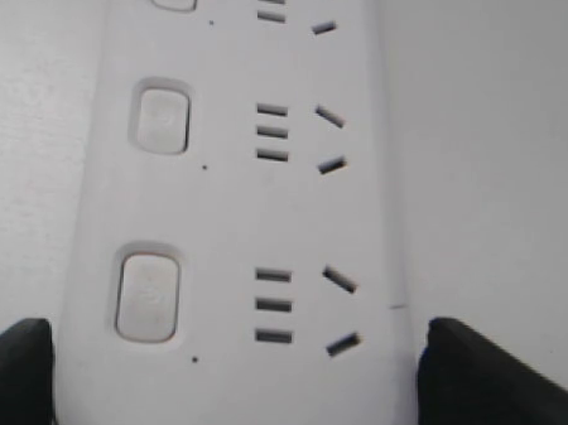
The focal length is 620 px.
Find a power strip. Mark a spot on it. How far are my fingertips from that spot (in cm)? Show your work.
Where the fingertips would meet: pixel (243, 389), depth ≈ 12.0 cm
Power strip: pixel (239, 416), depth ≈ 10.9 cm
Forward = object depth - fingertip depth = 10.9 - 12.0 = -1.1 cm
Right of the fingertips ≈ -0.1 cm
Down from the fingertips ≈ 0.2 cm
Distance = sqrt(forward^2 + right^2 + down^2) = sqrt((-1.1)^2 + (-0.1)^2 + 0.2^2) = 1.1 cm
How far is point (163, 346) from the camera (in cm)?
11.2
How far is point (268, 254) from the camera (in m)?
0.125
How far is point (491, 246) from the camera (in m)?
0.182
